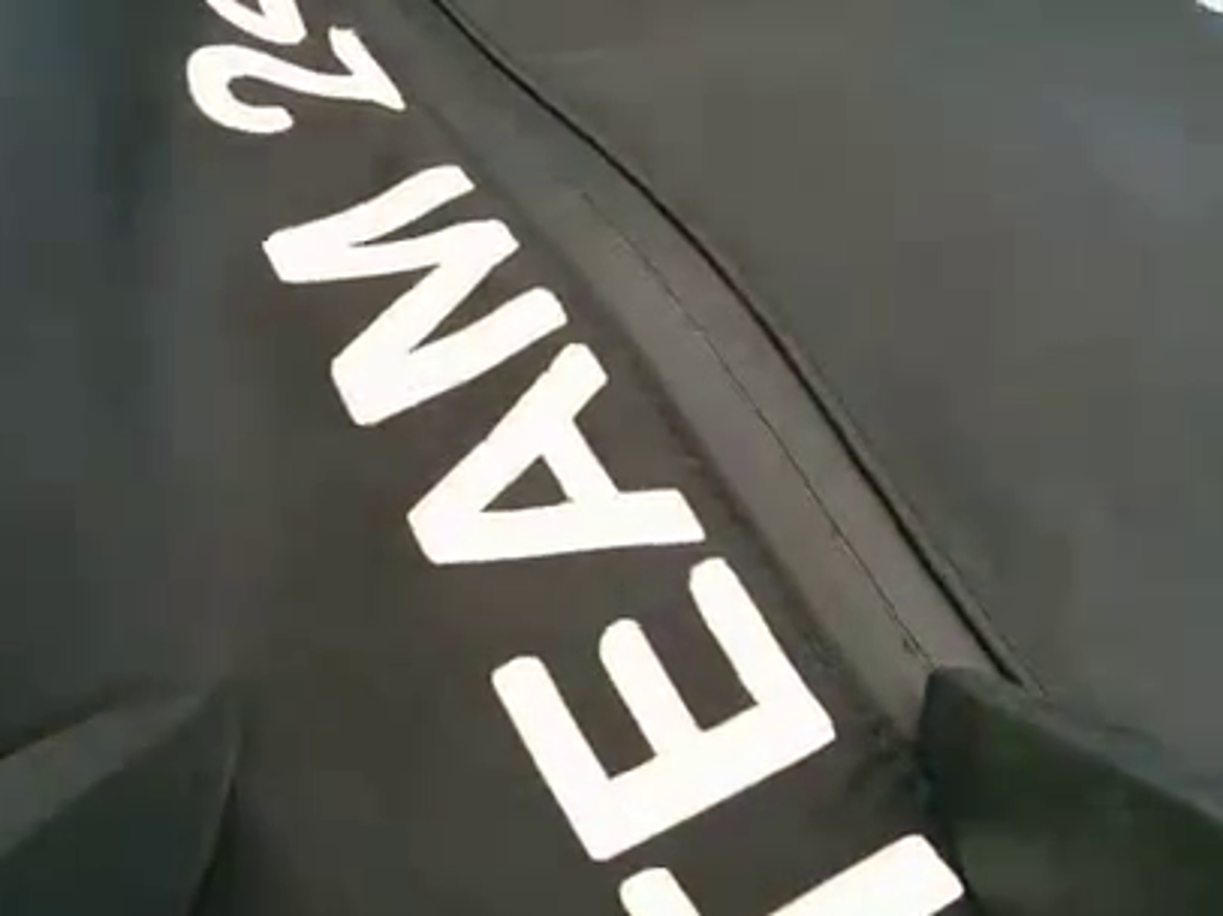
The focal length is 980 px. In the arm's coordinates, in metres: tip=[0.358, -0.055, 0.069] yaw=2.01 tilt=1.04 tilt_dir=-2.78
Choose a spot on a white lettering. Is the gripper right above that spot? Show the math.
White lettering: pixel (712, 763)
Where the gripper would land: (560, 725)
Error right in the image ≈ 0.017 m
Error up in the image ≈ -0.005 m
Image right, in the arm's axes = (cos(yaw), sin(yaw)) = (cos(2.01), sin(2.01)) = (-0.425, 0.905)
Image up, in the arm's axes = (-sin(yaw), cos(yaw)) = (-0.905, -0.425)
Move = error right × image right + error up × image up = 0.017 × (-0.425, 0.905) + (-0.005) × (-0.905, -0.425) = (-0.003, 0.018) m
New position = tip + move = (0.358, -0.055) + (-0.003, 0.018) = (0.355, -0.037) m
Length of the move = √((-0.003)² + 0.018²) = 0.018 m
Lined up (within 0.02 m)? 0.018 < 0.02, so yes
